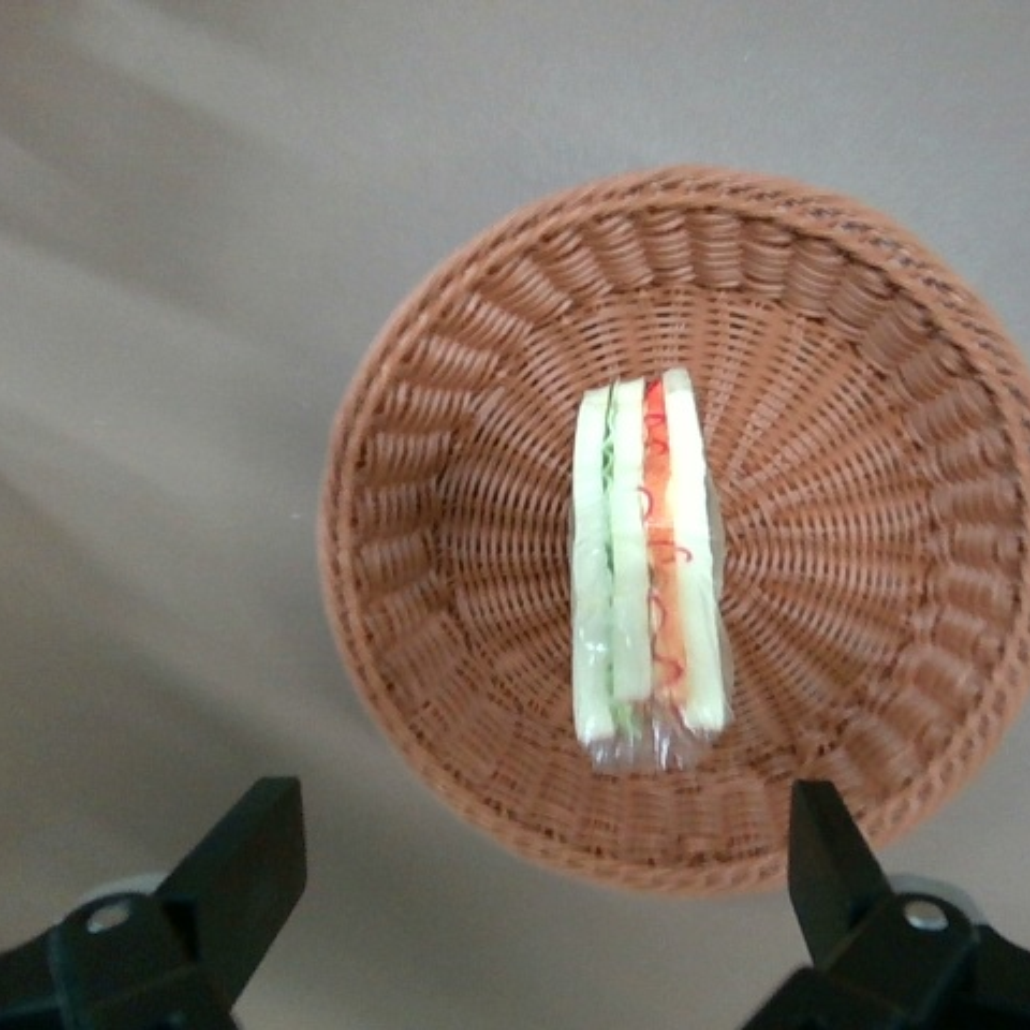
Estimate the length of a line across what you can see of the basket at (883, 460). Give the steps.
True size ≈ 28.9 cm
Opposite edges: (635, 886), (749, 174)
Size in pixels = sqrt((749 - 635)^2 + (886 - 174)^2) = 721 px
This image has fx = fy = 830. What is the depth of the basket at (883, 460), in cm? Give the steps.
Depth = focal length * true size / size in pixels = 830 * 28.9 / 721 = 33.3 cm
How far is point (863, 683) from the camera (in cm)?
37.2
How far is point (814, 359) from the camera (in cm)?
35.0
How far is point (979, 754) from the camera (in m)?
0.329
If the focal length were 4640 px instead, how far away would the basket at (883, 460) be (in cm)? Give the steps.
Depth = focal length * true size / size in pixels = 4640 * 28.9 / 721 = 186.0 cm
